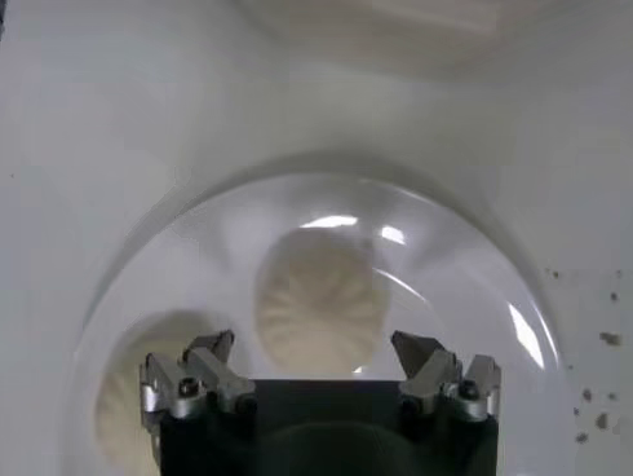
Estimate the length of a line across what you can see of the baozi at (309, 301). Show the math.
Real size ~ 8.9 cm
Edge pixels: (256, 301), (386, 301)
Apparent size = 386 - 256 = 130 px
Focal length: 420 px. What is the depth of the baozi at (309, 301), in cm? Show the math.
Distance = focal length * real size / apparent size = 420 * 8.9 / 130 = 28.8 cm
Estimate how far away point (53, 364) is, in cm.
28.2
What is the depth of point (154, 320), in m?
0.271
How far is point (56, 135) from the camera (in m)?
0.289
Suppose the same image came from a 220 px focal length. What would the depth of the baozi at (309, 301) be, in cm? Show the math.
Distance = focal length * real size / apparent size = 220 * 8.9 / 130 = 15.1 cm
